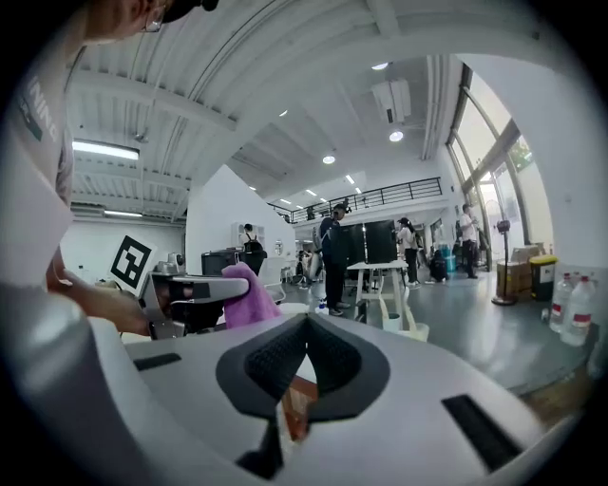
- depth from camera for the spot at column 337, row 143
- 553.2 cm
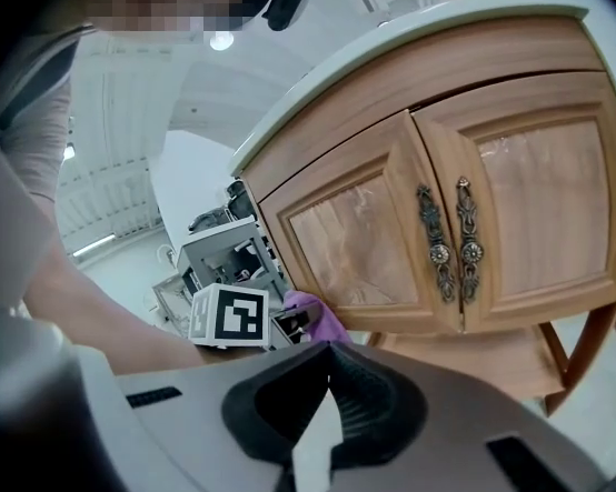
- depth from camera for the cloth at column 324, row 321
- 27.9 cm
